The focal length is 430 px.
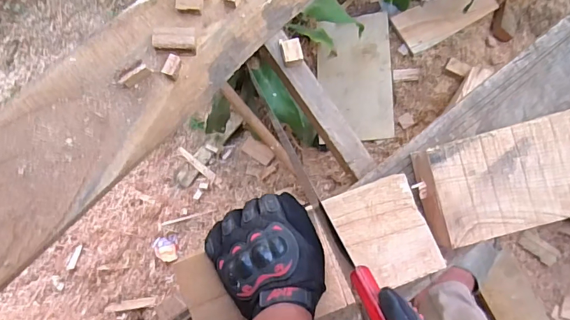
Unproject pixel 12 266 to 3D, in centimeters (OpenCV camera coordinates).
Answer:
(-34.8, 13.6, 54.6)

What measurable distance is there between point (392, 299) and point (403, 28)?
114.1 cm

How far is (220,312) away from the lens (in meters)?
0.478

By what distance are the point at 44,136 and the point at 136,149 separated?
0.120 metres

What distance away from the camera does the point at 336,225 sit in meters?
0.490

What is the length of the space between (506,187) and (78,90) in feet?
1.804

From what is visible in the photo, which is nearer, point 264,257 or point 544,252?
point 264,257

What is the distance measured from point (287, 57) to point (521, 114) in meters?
0.316

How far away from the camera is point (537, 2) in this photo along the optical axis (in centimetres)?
137.9

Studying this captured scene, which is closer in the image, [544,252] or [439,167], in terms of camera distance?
[439,167]

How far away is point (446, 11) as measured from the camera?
1320 millimetres

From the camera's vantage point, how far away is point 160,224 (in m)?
1.345

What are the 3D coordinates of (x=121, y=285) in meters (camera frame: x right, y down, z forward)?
(-0.475, 0.364, 1.244)

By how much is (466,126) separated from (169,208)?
1036mm

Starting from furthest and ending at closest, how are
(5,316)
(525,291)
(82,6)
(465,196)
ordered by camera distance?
1. (82,6)
2. (5,316)
3. (525,291)
4. (465,196)

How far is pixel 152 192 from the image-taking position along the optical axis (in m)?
1.472

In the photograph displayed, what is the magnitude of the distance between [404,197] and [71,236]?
1.219 meters

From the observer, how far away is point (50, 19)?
1961 mm

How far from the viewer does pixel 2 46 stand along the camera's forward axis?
74.99 inches

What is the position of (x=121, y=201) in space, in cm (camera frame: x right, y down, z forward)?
(-55.5, 13.9, 145.2)

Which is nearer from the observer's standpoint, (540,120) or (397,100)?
(540,120)

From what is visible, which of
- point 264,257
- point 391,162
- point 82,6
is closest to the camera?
point 264,257

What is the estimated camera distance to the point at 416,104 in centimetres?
126.4
